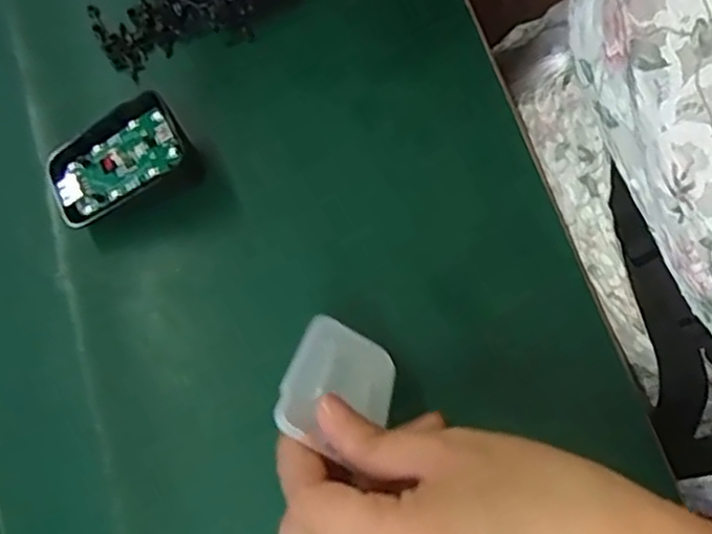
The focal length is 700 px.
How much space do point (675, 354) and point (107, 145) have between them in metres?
0.297

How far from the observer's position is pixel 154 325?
0.387 meters

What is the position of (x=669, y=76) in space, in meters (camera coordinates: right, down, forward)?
(0.098, -0.060, 0.214)

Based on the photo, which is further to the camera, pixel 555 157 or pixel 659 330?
pixel 555 157

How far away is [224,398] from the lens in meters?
0.395

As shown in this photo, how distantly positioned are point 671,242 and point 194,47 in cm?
27.5

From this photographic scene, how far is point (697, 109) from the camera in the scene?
20.9 centimetres

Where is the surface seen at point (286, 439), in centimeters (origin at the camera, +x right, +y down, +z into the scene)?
(-2.5, 6.3, 25.6)

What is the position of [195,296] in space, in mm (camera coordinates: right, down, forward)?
(-89, 16, 398)

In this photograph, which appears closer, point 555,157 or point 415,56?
point 555,157

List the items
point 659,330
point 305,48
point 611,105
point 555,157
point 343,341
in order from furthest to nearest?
point 305,48 > point 555,157 > point 659,330 > point 343,341 > point 611,105

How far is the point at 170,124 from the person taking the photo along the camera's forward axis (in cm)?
34.3

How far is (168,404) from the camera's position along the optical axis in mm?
384

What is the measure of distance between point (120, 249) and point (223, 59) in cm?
11.9

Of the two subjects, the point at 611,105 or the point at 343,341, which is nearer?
the point at 611,105

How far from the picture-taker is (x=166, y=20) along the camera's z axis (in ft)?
1.291

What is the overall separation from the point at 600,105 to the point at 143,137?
0.214 meters

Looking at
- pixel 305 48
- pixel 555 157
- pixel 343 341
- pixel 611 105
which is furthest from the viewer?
pixel 305 48

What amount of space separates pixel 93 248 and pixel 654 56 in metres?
0.283

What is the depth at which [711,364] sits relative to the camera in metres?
0.331

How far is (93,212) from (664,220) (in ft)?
0.846

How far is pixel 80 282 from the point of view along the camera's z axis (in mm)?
370

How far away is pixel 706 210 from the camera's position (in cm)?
21.2
